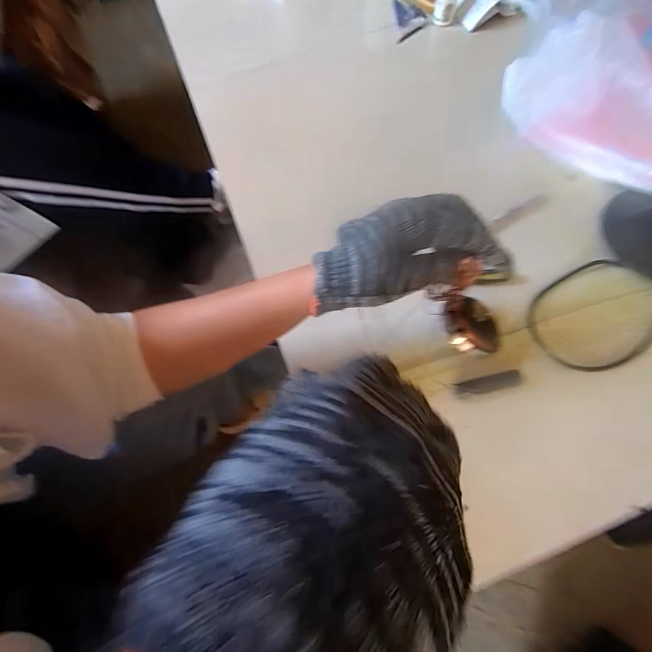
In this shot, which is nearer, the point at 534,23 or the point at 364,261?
the point at 364,261

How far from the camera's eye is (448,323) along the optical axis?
1.222 feet

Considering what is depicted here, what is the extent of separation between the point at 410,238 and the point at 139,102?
1291 millimetres

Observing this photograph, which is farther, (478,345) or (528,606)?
(528,606)

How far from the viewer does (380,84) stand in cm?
67.3

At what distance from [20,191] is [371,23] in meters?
0.649

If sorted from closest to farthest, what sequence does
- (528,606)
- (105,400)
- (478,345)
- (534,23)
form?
(105,400) < (478,345) < (534,23) < (528,606)

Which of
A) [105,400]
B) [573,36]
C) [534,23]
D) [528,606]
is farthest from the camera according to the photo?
[528,606]

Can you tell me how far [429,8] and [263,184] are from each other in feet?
1.391

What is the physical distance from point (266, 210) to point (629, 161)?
25.03 inches

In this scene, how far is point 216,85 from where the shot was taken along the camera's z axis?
636 mm

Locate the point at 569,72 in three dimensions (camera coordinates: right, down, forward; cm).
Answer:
(32.4, -33.7, 45.8)

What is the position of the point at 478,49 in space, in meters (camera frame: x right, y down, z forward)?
(0.274, -0.494, 0.623)

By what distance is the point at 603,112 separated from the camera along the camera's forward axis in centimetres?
45.9

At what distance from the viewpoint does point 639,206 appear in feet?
1.453

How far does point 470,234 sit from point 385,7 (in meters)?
0.638

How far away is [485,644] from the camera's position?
0.662m

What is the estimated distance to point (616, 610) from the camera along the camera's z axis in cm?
60.9

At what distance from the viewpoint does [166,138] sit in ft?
3.632

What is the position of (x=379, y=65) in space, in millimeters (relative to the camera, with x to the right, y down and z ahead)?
(100, -480, 648)

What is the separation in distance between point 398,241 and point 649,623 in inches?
32.64

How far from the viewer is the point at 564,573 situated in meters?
0.682

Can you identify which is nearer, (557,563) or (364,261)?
(364,261)
